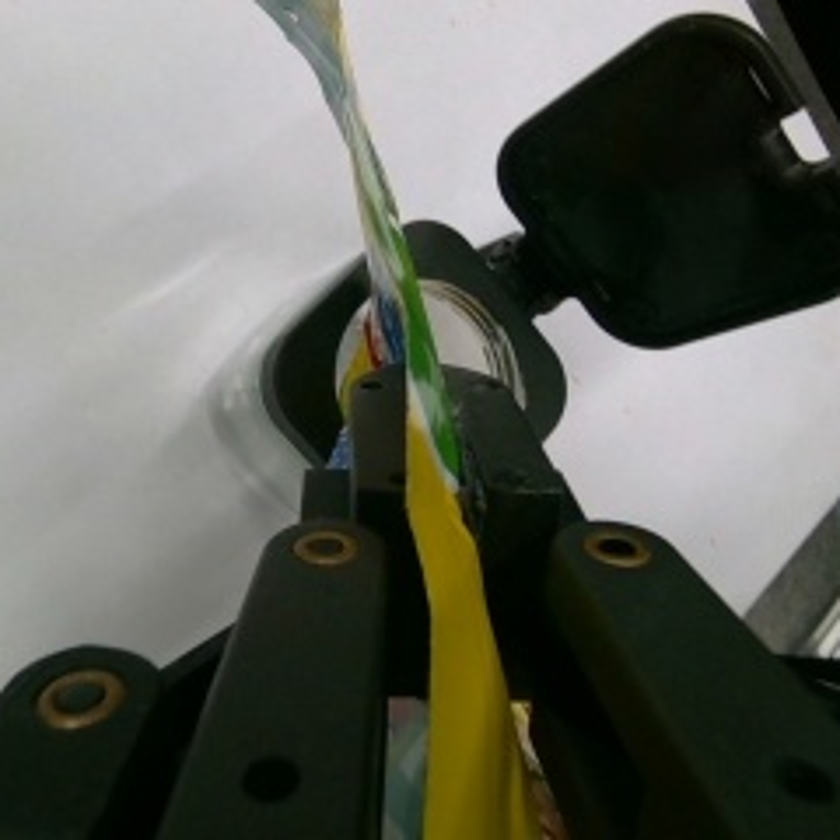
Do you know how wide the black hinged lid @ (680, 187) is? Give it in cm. 8 centimetres, roughly.
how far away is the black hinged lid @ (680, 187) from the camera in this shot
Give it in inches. 7 inches from the camera.
